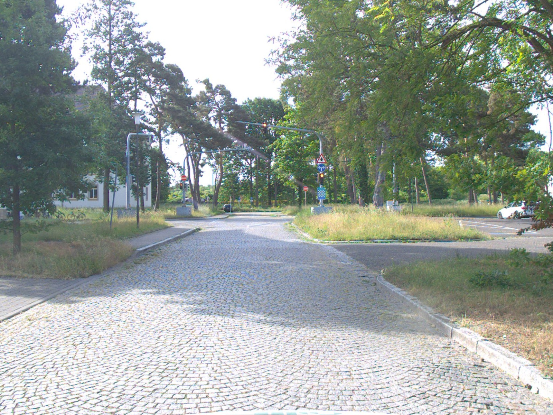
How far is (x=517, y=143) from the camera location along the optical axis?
7.86 meters

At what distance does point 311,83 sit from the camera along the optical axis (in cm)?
1341

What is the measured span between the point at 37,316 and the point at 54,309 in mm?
600

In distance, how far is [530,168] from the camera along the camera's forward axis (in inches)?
262

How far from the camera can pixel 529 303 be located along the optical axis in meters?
7.49

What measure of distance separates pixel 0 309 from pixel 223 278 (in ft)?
13.7

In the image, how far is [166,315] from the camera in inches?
305

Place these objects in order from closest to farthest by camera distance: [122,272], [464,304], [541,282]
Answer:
[464,304] → [541,282] → [122,272]

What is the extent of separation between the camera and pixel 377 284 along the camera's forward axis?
1116 cm

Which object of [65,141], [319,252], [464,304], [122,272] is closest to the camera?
[464,304]

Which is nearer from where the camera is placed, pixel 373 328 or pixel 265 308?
pixel 373 328

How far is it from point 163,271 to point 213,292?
3.55 metres

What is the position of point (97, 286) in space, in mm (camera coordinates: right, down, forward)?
(-3629, 1520, 11258)

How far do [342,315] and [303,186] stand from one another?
59.8 m

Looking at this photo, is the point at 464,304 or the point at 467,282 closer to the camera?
the point at 464,304

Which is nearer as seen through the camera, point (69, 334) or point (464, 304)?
point (69, 334)

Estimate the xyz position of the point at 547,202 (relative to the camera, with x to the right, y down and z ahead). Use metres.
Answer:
(3.43, -0.06, 7.12)

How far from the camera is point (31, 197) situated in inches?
553

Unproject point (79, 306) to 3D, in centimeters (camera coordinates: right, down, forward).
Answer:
(-313, 150, 882)

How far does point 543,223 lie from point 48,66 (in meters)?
12.0

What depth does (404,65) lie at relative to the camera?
33.2ft

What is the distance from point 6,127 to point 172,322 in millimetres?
9137

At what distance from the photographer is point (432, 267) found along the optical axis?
1086 centimetres
